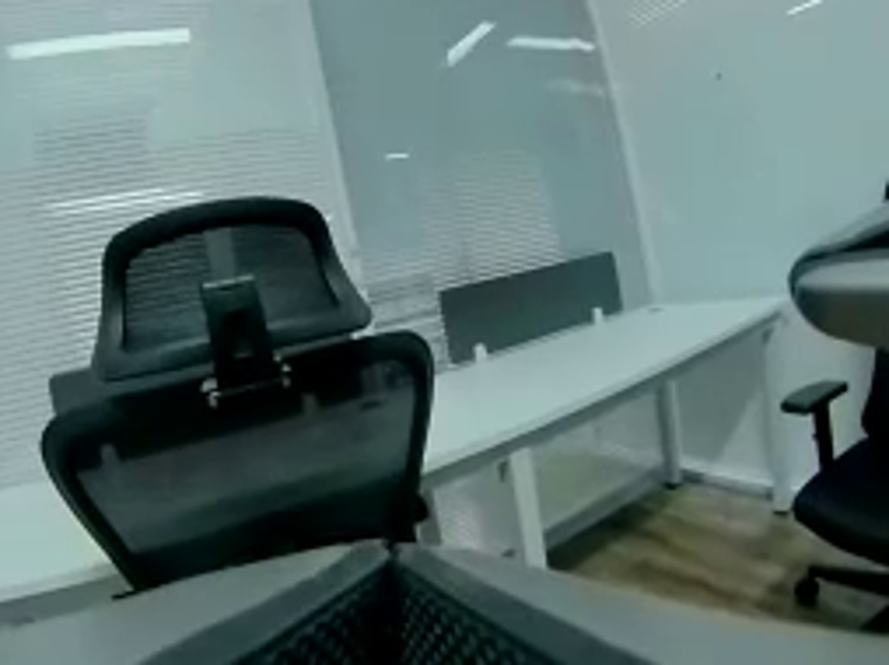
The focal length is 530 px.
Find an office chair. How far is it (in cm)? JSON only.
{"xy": [250, 414], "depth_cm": 62.0}
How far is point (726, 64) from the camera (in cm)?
164.1
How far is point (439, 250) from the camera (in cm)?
173.0
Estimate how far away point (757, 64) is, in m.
1.536
